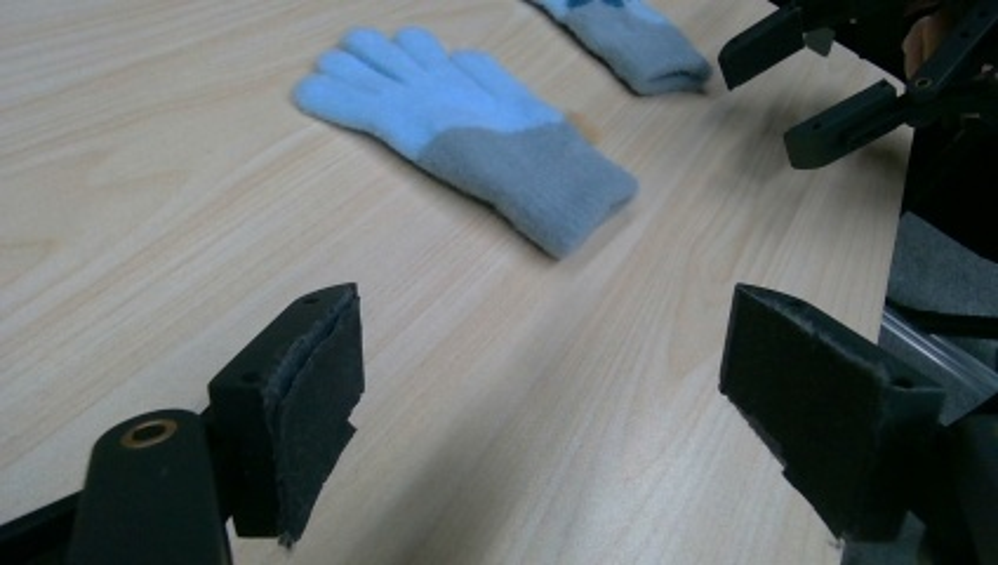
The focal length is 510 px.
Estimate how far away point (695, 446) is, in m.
0.161
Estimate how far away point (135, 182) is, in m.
0.159
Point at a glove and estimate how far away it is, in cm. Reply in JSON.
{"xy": [438, 102], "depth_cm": 20.3}
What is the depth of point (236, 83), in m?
0.194
